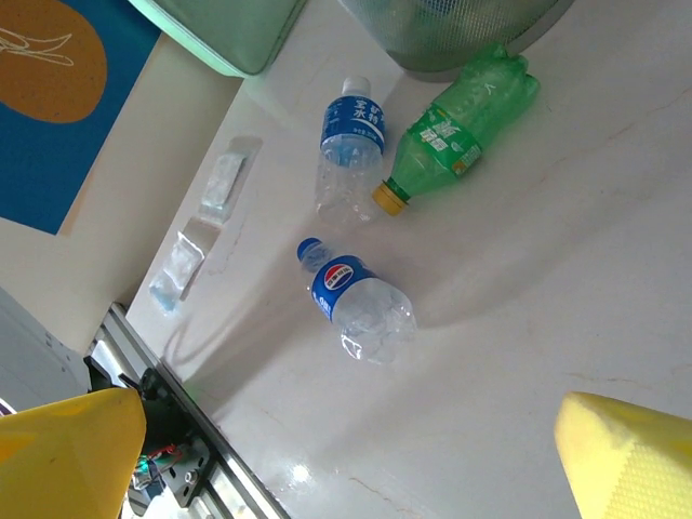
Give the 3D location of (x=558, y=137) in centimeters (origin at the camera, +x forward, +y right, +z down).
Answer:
(33.3, 17.0, -9.6)

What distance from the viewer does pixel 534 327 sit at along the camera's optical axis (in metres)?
0.298

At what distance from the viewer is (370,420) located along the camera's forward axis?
1.156 ft

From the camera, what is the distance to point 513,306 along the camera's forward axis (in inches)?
12.27

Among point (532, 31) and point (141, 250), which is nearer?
point (532, 31)

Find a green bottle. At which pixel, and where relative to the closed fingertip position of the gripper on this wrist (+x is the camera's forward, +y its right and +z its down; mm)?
(460,124), offset (240, 90, -140)

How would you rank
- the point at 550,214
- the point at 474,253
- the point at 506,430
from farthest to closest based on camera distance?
the point at 474,253
the point at 550,214
the point at 506,430

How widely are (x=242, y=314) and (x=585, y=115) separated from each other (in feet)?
1.300

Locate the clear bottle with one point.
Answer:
(362, 308)

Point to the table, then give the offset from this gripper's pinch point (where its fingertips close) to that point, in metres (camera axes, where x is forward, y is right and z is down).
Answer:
(562,270), offset (0.205, 0.153, -0.026)

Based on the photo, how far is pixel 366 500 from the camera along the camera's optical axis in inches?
13.04

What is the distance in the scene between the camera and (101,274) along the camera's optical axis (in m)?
0.709

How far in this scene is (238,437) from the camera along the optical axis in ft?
1.444

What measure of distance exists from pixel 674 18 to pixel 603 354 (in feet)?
0.829

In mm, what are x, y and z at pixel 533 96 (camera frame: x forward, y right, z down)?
(336, 151, -130)

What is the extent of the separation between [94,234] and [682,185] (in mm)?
746

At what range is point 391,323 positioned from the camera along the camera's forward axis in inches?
12.92

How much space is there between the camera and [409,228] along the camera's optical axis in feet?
1.291

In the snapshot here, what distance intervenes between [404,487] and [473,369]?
102 mm

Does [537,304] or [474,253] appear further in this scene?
[474,253]
